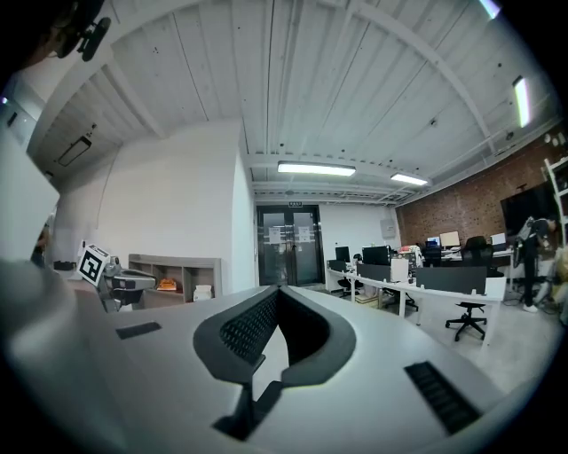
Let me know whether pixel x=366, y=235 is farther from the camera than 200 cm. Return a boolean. True
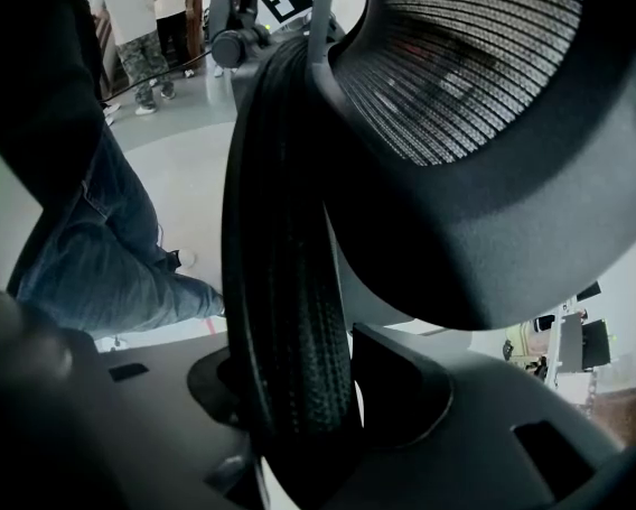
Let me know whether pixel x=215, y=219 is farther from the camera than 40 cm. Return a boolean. True
